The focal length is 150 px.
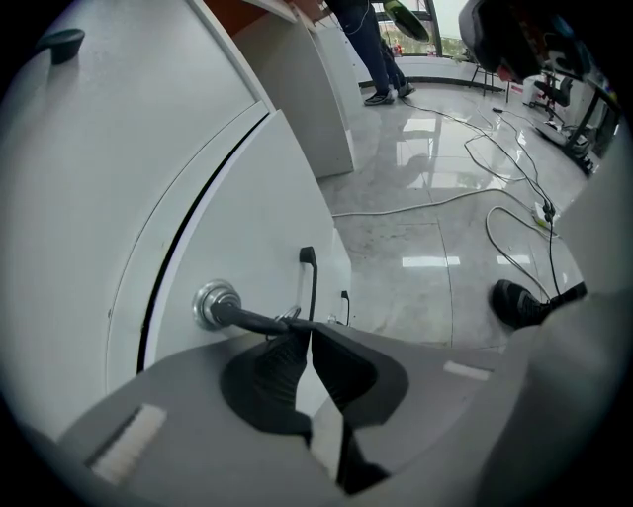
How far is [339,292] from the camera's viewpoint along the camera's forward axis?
0.256 metres

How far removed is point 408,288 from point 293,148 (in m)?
0.448

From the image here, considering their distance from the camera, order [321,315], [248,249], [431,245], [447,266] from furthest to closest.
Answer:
[431,245] → [447,266] → [321,315] → [248,249]

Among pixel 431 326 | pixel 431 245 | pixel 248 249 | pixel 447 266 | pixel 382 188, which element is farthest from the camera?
pixel 382 188

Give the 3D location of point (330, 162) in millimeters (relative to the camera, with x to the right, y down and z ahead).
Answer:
(92, -415, 650)

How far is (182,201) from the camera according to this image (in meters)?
0.052

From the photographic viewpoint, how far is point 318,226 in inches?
7.30

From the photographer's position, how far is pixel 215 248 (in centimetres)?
8.0

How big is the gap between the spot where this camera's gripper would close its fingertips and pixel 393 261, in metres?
0.407

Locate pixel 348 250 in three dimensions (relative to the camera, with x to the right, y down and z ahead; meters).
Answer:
(0.128, 0.001, 0.505)

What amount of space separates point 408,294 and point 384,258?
13.2 cm

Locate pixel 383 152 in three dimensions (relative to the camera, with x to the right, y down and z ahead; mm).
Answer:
(376, -508, 657)

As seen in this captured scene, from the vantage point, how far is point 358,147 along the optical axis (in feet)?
2.444

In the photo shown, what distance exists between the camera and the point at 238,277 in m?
0.095

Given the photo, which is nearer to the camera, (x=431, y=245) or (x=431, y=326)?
(x=431, y=326)

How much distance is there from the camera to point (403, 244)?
44.2 centimetres

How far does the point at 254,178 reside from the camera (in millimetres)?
91

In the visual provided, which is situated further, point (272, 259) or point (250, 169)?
point (272, 259)

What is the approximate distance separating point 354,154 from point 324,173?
0.213m

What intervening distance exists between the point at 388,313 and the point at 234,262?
1.402 feet

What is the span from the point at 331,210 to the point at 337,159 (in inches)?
10.23

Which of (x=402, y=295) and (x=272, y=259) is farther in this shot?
(x=402, y=295)

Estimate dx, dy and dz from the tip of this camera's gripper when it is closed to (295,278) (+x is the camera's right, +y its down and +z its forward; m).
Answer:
(-0.023, -0.026, 0.028)

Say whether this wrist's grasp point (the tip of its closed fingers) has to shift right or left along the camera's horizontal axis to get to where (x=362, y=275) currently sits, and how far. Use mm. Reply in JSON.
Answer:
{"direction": "right", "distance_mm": 152}

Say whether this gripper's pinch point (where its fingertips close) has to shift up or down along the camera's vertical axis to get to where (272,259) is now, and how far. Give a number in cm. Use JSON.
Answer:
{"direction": "up", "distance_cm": 4.5}

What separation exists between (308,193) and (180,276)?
0.476ft

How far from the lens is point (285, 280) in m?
0.128
